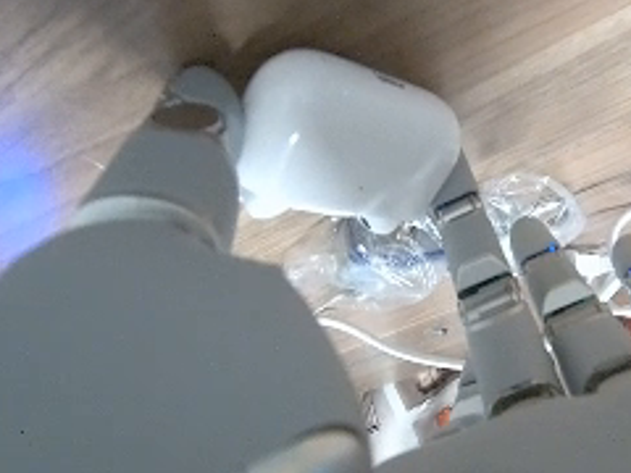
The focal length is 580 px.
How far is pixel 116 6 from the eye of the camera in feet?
0.41

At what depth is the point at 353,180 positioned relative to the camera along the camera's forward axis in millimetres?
141

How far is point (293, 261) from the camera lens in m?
0.27

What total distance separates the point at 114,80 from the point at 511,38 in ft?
0.32

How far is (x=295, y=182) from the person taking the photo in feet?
0.46

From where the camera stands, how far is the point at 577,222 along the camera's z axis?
9.35 inches

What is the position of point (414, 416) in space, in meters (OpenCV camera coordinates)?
(0.156, 0.254, 0.876)

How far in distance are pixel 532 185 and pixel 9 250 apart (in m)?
0.18

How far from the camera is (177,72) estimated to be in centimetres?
14.2

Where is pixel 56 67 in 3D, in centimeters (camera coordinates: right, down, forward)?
(-5.2, -3.2, 13.8)

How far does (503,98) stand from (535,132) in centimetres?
3.3

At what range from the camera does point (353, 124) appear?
13.4 centimetres

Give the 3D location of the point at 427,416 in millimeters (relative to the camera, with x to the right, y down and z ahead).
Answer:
(172, 249, 855)

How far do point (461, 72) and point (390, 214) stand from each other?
0.141ft

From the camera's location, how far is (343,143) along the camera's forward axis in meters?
0.14

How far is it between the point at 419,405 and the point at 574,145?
0.71 metres

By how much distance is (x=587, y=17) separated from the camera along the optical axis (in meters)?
0.14
